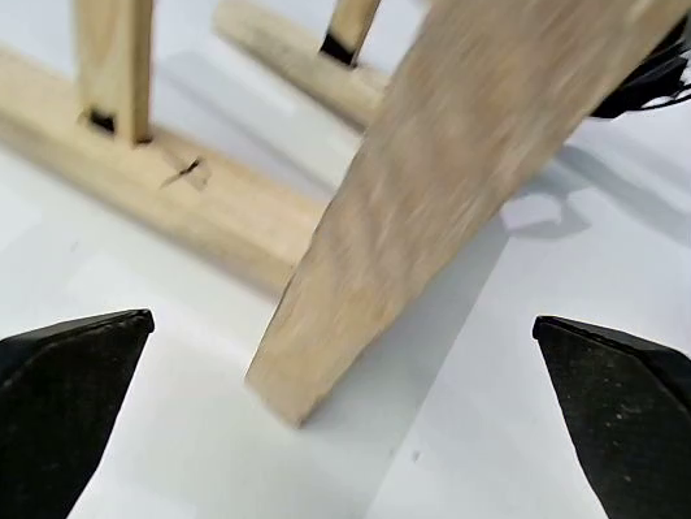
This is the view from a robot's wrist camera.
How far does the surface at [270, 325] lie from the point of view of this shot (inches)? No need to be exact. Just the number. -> 5
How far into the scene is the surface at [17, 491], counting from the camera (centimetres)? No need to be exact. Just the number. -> 6
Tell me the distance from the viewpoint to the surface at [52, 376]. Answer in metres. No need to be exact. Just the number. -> 0.07
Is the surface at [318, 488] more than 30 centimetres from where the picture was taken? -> no
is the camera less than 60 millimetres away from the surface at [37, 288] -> no
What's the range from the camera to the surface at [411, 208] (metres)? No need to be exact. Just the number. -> 0.09
